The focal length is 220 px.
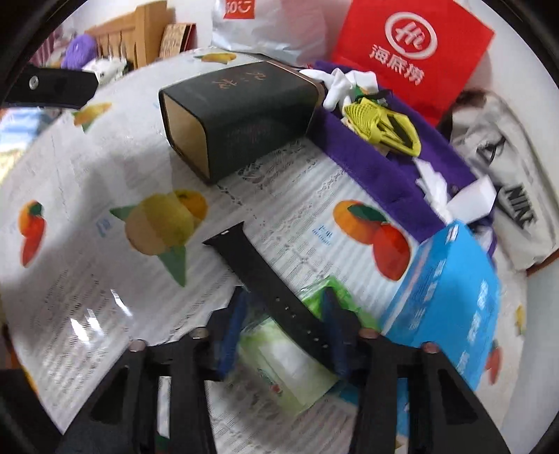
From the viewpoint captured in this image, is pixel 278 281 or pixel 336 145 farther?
pixel 336 145

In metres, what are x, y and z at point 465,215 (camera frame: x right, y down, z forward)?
(0.195, -0.024, 0.170)

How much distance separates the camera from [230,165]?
5.96 inches

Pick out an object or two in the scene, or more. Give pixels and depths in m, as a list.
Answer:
- dark green box [241,118]: 0.121 m
- blue tissue pack [450,300]: 0.094 m
- green packet [286,363]: 0.090 m
- black watch strap [265,286]: 0.118 m

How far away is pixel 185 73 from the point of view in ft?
0.780

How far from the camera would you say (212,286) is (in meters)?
0.128

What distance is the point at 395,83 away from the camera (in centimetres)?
25.7

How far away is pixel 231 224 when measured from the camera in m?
0.149

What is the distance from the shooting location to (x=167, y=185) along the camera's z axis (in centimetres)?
15.2

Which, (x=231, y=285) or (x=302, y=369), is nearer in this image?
(x=302, y=369)

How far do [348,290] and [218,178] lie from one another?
0.418 ft

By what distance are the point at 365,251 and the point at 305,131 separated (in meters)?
0.129

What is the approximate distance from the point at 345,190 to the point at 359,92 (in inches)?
6.69

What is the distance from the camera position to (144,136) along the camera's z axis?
169mm

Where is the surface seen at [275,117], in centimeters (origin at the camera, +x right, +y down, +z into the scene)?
(-0.6, -9.0, 14.3)

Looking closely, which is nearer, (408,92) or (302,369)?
(302,369)

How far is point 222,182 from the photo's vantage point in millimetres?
163

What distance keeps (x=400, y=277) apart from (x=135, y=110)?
0.343m
